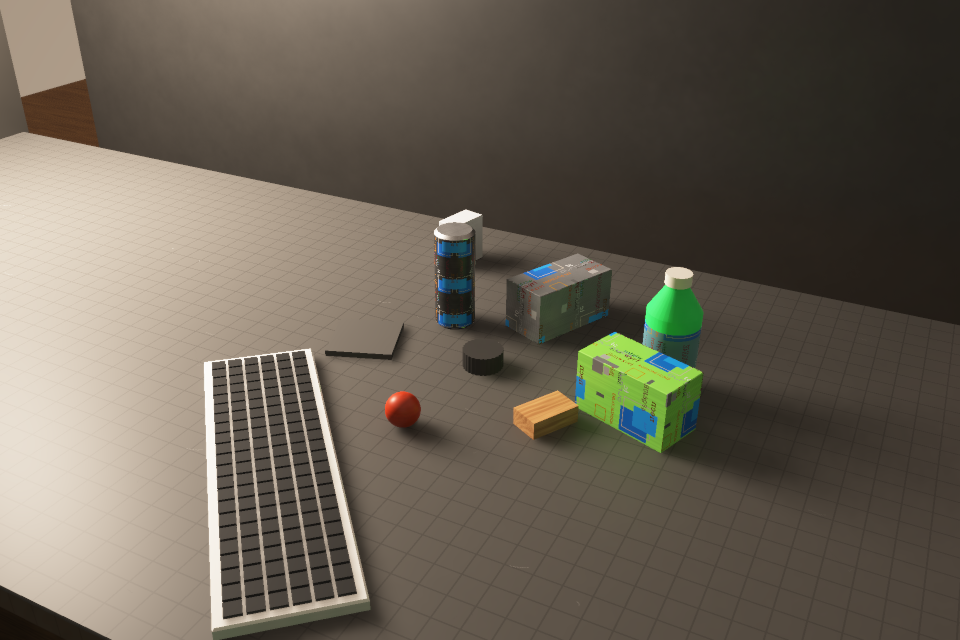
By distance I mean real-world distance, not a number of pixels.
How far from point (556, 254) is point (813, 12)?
51.1cm

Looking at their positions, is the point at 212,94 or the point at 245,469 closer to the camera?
the point at 245,469

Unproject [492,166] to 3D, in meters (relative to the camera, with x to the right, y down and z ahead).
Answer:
(0.023, -0.282, 1.700)

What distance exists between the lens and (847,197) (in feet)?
4.709

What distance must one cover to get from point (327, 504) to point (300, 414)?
0.159 meters

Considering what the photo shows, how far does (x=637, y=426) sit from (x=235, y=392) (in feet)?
1.491

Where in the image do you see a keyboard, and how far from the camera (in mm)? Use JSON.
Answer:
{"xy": [275, 499], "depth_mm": 893}

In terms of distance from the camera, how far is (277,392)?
1.056 meters

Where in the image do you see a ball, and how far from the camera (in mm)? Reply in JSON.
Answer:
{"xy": [402, 409], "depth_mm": 1003}

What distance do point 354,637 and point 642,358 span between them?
436 mm

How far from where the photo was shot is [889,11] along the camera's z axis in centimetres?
130.0

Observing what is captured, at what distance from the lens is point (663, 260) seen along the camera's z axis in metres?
1.625

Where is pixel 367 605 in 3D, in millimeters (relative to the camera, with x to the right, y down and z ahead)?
(-96, 243, 787)

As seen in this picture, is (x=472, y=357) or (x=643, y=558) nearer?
(x=643, y=558)

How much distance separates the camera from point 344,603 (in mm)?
781

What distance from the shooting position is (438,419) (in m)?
1.042

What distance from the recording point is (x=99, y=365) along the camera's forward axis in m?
1.136

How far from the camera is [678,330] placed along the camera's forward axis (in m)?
1.025
